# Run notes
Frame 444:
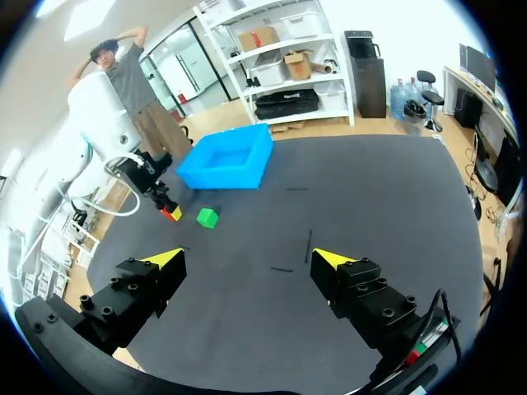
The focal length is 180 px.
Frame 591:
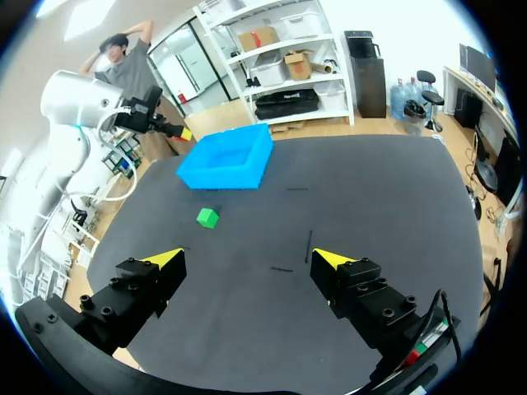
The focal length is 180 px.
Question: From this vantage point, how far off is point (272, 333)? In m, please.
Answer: approx. 0.188 metres

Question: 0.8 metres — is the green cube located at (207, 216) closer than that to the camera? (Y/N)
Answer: Y

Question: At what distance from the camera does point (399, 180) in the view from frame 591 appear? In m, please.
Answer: approx. 0.255 metres

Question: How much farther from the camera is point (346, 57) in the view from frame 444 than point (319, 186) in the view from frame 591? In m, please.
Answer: 0.919 metres

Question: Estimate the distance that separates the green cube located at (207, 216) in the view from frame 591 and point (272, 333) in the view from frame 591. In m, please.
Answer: approx. 0.253 metres

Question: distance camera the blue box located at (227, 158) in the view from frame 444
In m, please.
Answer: approx. 0.514 metres

